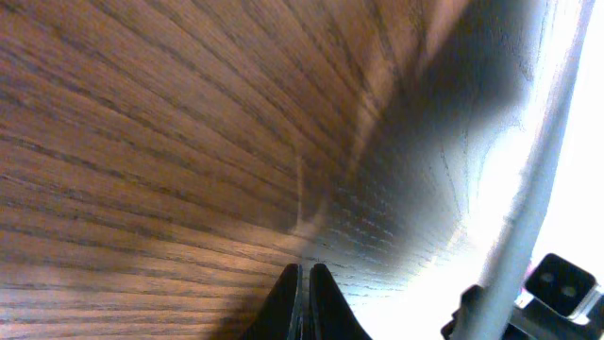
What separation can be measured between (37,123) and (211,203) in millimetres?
41

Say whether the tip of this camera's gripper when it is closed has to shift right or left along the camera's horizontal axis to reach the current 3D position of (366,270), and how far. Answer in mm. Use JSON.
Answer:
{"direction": "right", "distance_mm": 39}

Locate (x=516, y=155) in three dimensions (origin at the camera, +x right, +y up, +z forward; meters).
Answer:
(0.197, 0.014, 0.281)

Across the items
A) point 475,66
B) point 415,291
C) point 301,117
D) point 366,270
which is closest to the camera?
point 301,117

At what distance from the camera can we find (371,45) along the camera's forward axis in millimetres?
90

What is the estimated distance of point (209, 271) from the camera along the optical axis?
3.77 inches

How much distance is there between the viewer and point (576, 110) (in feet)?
1.07

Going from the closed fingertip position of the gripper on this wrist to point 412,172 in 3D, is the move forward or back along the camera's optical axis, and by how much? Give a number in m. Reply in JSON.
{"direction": "forward", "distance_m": 0.061}

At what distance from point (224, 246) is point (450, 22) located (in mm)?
110

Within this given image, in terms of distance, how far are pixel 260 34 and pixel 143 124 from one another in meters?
0.03

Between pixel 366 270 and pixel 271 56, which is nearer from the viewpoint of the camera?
pixel 271 56

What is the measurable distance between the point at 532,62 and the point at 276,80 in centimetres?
18.8

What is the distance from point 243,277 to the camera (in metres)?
0.11

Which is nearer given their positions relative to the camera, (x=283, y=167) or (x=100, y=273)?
(x=100, y=273)

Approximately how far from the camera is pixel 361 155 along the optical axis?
117 millimetres

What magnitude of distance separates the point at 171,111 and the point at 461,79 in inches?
5.00

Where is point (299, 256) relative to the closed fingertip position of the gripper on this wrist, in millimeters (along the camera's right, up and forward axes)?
(-1, -2, 31)

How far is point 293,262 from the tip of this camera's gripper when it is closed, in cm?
3.1

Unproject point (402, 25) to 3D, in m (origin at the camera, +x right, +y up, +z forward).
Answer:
(0.030, 0.045, 0.094)

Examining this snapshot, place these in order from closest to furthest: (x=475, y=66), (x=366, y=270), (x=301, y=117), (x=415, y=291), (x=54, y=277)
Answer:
(x=54, y=277) < (x=301, y=117) < (x=475, y=66) < (x=366, y=270) < (x=415, y=291)

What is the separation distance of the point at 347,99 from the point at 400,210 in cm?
9.6

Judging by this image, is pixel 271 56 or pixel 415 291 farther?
pixel 415 291

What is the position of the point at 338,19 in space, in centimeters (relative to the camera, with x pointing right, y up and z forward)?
(0.9, 3.8, 7.8)

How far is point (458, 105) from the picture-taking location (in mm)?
149

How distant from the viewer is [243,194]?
0.09 metres

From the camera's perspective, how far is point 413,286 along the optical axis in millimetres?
286

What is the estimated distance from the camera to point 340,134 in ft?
0.34
